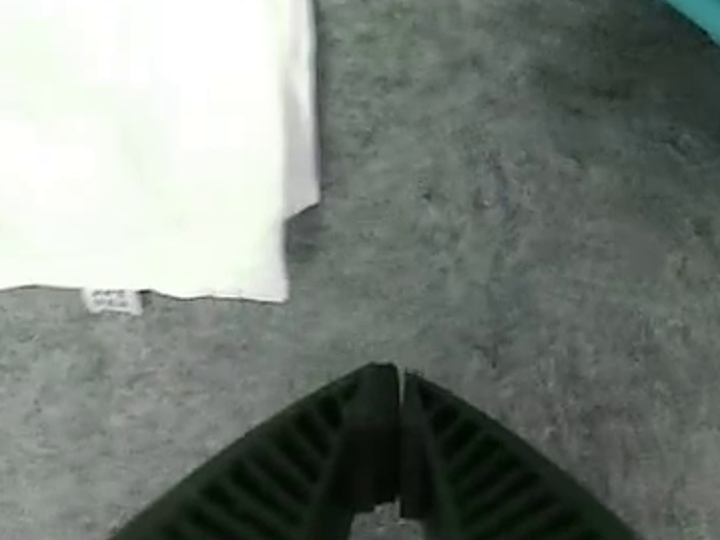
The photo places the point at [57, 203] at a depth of 254 millimetres.
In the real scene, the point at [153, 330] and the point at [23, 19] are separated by 89 millimetres, point to point.
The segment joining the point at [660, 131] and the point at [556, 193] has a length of 34 millimetres.
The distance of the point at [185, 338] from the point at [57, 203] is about 50 millimetres.
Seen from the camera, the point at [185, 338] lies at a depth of 255 millimetres.
